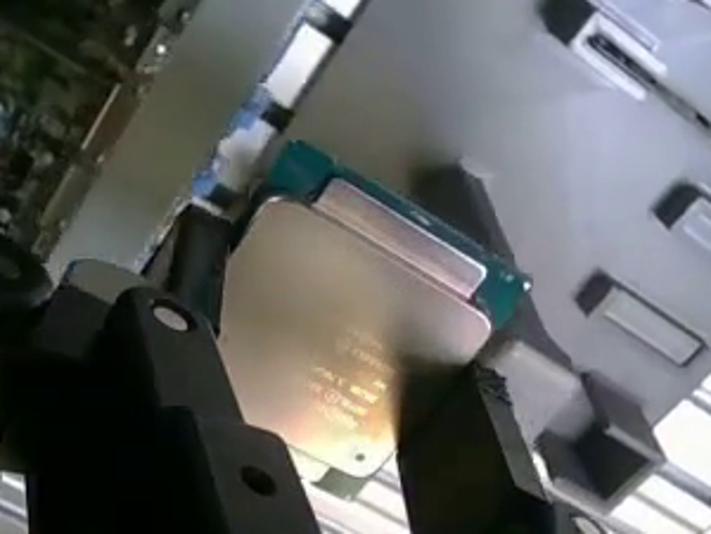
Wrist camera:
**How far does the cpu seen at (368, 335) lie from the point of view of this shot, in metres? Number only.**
0.144

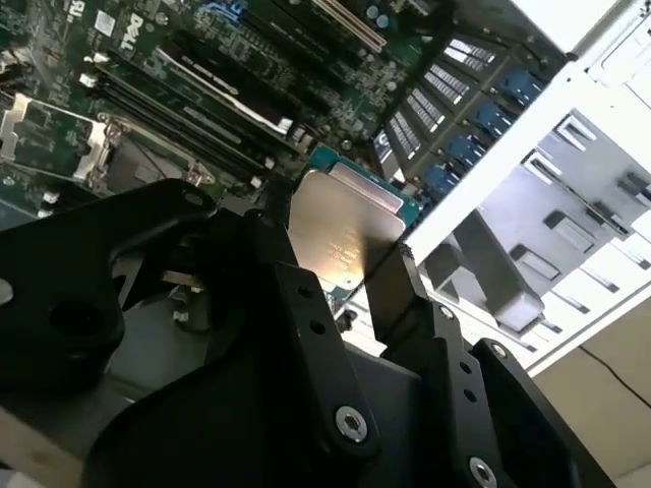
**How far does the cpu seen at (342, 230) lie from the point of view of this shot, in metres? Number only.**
0.146

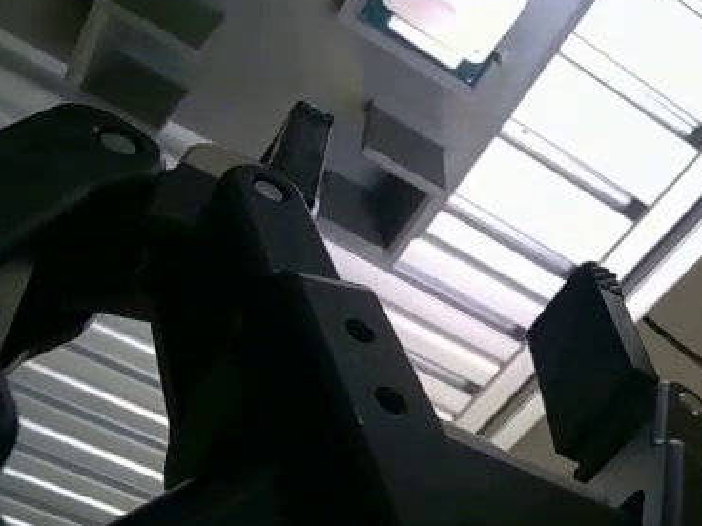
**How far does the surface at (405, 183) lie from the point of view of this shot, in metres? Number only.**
0.290

